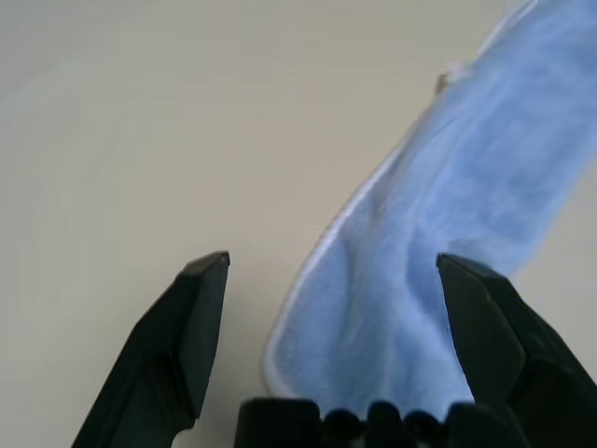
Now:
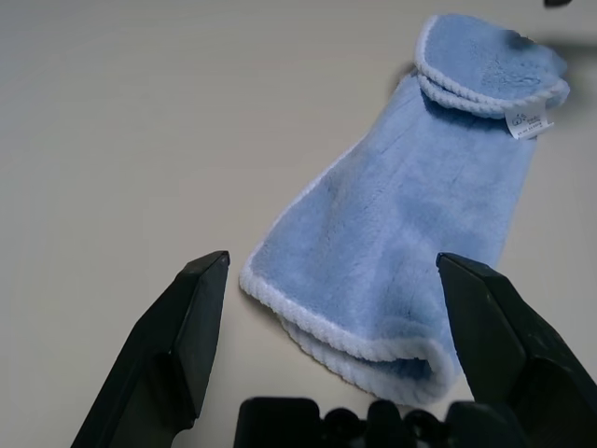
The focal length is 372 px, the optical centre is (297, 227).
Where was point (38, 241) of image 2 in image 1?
[204, 200]
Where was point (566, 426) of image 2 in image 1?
on the gripper
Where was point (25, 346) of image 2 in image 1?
hidden
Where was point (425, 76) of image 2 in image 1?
moved
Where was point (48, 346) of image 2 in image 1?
[229, 294]
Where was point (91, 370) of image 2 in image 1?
[265, 317]
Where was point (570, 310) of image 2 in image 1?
out of view
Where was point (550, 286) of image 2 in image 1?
out of view
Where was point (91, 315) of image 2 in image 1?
[257, 273]
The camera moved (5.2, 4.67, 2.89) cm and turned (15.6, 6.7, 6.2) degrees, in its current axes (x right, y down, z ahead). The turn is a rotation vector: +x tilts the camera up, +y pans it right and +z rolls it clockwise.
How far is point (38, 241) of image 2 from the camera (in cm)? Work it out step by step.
In image 1: (204, 200)
Lens distortion: small
Corrected for the turn = (204, 200) rotated by (-15.6, -6.7, -6.2) degrees = (157, 317)
Shift in x = 157 - 38 = 119 px
Pixels from centre = 157 - 297 = -140 px
Depth = (focal length × move right - pixels from centre × move ahead) / shift = (372 × 5.2 - (-140) × 2.89) / 119 = (1934.4 - (-404.6)) / 119 = 2339 / 119 = 19.7 cm
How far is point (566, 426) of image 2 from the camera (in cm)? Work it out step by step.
In image 1: it moves with the camera, so can't triangulate
Depth ≈ 6.5 cm
